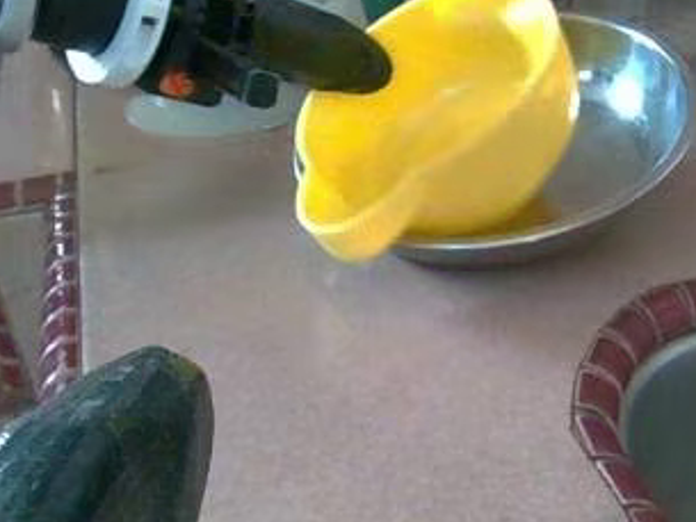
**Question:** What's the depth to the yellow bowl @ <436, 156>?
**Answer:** 322 mm

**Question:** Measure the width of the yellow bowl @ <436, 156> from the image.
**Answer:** 117 mm

